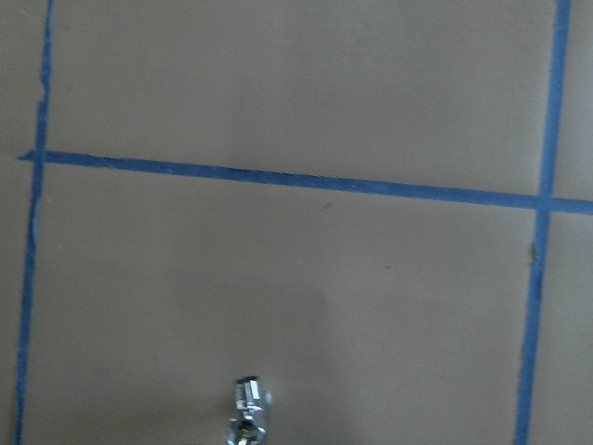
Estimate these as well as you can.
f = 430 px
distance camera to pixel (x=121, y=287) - 35.2cm
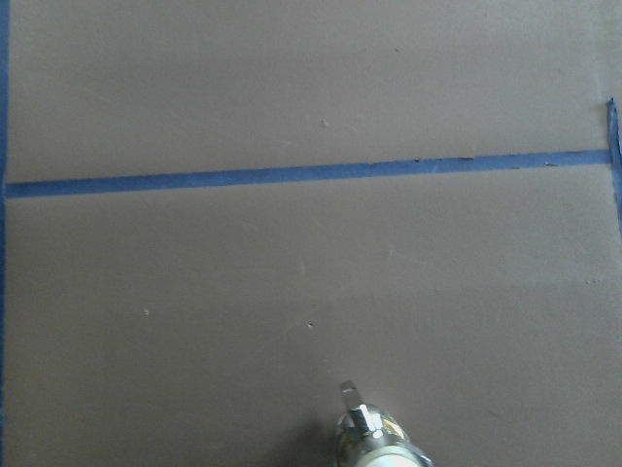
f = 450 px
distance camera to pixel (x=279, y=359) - 28.1cm
